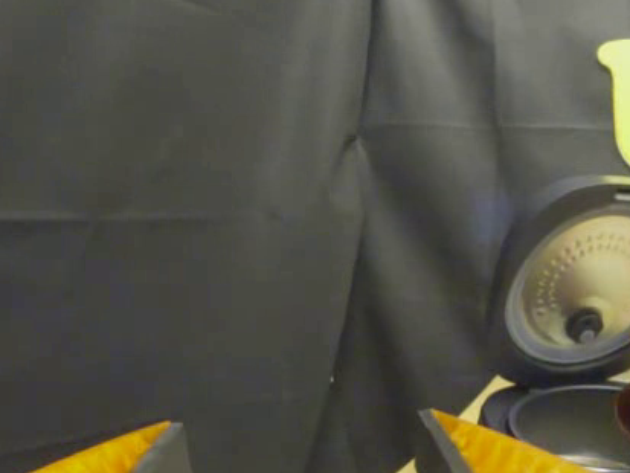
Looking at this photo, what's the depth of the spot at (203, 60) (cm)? 77.7 cm
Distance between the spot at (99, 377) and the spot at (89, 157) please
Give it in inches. 15.1 in
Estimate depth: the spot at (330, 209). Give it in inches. 41.2 in
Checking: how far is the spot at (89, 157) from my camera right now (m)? 0.640 m
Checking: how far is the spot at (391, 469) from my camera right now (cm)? 115.4 cm
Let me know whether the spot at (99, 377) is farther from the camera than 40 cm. Yes
